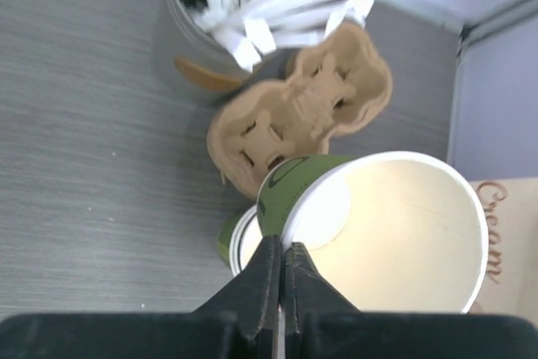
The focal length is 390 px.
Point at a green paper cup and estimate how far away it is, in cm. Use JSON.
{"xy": [399, 226], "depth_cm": 18.9}
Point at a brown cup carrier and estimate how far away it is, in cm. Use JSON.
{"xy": [299, 111], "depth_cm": 39.2}
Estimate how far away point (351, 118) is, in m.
0.417
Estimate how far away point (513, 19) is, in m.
0.530
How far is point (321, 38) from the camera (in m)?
0.254
